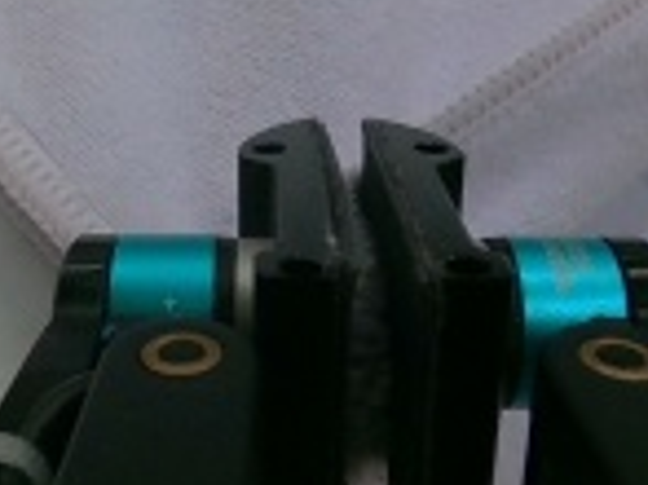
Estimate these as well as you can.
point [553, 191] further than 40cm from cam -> nope
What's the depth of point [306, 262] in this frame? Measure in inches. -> 3in
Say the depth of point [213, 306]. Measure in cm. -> 9cm
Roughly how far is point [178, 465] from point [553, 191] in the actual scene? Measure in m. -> 0.12m
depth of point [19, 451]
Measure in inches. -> 3in
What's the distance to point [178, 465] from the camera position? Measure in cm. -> 6cm
